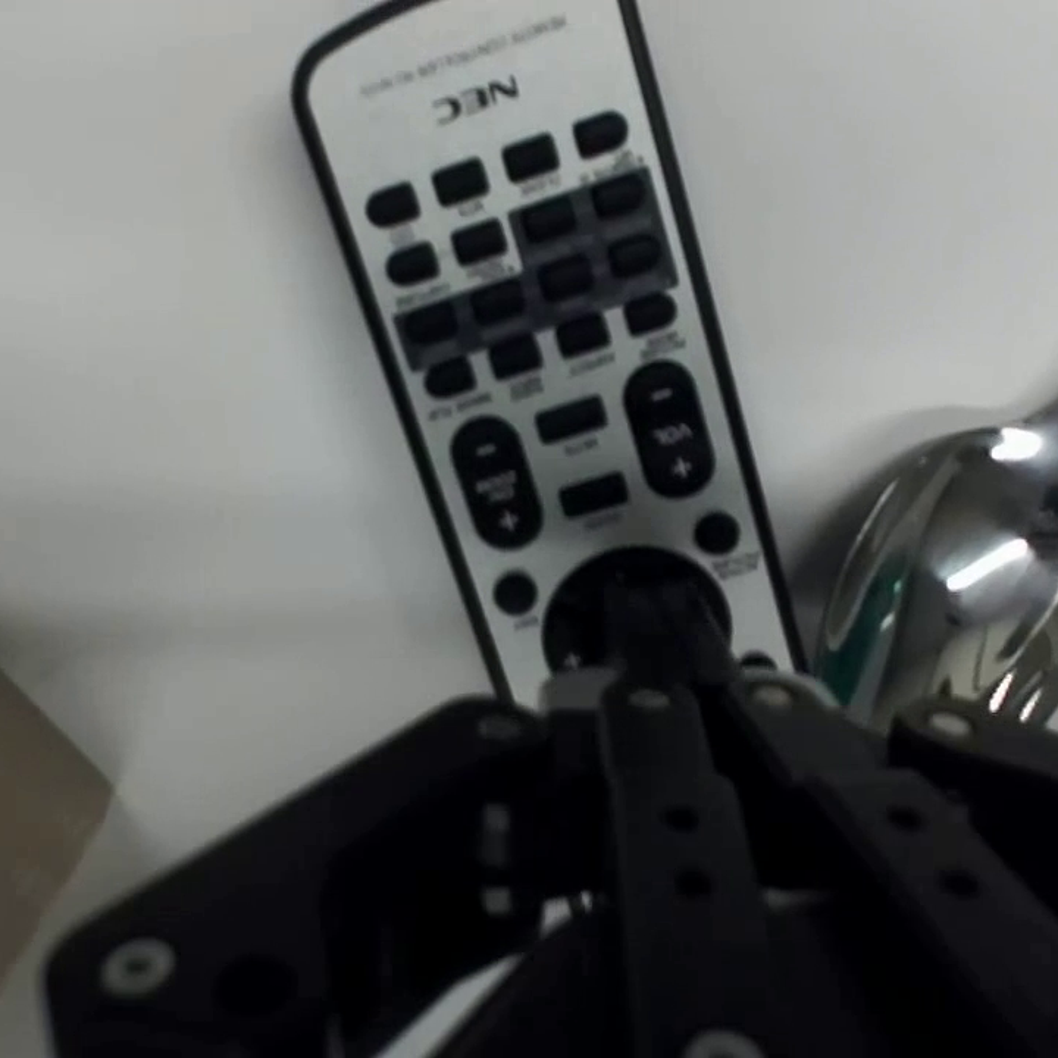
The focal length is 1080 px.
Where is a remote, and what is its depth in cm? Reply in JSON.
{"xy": [547, 396], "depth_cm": 16.7}
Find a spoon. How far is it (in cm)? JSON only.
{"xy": [954, 565], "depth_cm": 17.7}
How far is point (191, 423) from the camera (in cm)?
18.8
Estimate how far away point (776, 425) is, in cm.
18.7
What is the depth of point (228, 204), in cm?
17.8
